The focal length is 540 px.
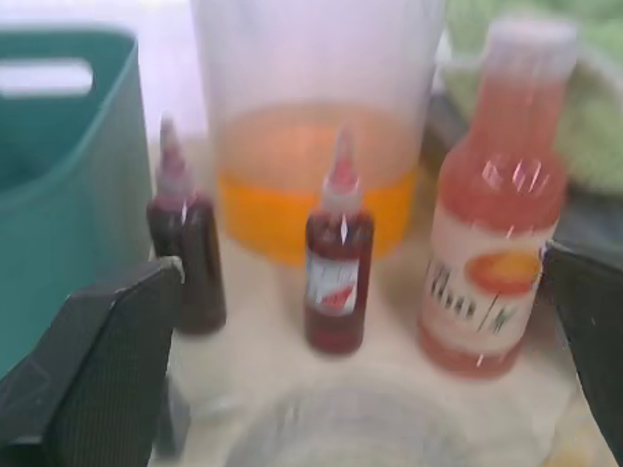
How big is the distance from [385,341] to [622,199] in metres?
0.159

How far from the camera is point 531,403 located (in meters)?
0.302

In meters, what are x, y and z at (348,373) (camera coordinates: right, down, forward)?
(0.022, 0.082, 0.319)

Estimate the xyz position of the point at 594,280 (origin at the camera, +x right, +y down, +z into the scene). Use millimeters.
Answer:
(45, 7, 84)

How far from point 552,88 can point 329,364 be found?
193 millimetres

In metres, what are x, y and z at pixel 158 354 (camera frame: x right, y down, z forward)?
(-0.024, 0.019, 0.086)

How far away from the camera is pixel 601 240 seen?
0.892 ft

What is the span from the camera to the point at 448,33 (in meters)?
0.360

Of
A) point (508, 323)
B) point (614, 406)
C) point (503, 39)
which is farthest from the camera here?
point (508, 323)

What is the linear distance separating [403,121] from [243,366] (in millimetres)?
182

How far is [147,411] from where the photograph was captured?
81 millimetres

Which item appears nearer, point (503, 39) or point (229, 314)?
point (503, 39)

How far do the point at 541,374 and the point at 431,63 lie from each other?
0.201m

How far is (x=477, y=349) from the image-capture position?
11.74 inches

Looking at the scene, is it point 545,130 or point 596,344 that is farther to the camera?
point 545,130

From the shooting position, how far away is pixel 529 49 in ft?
0.731

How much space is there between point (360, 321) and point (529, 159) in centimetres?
13.1

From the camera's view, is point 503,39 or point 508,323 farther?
point 508,323

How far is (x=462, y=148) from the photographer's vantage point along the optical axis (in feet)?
0.862

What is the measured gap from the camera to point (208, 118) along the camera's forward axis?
0.369 metres

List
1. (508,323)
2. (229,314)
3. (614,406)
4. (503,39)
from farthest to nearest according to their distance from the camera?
(229,314) > (508,323) > (503,39) > (614,406)

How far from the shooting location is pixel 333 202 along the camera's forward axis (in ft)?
0.903

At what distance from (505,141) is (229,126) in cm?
18.0
